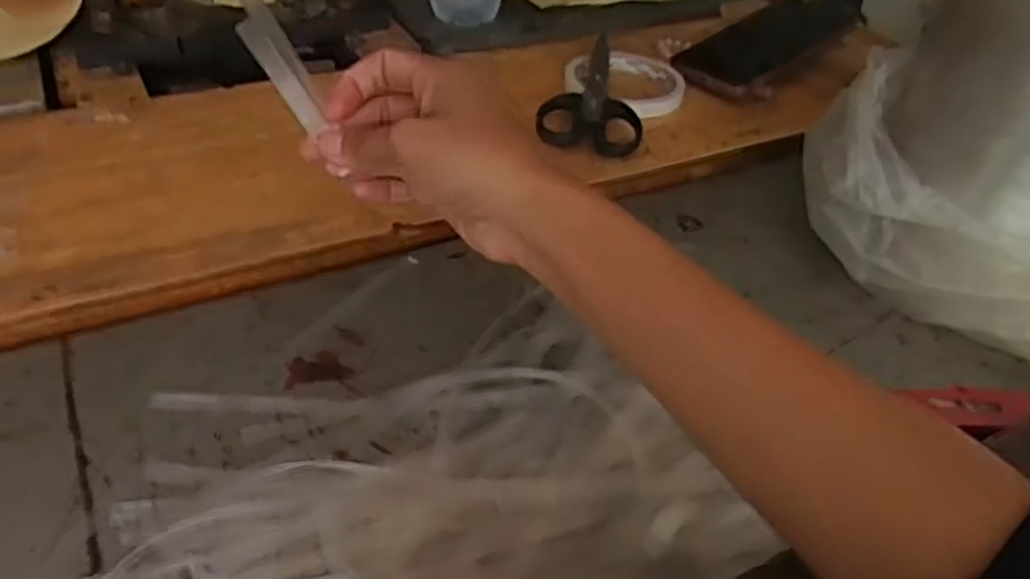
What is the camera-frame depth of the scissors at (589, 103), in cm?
59.4
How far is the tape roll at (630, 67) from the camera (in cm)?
62.4
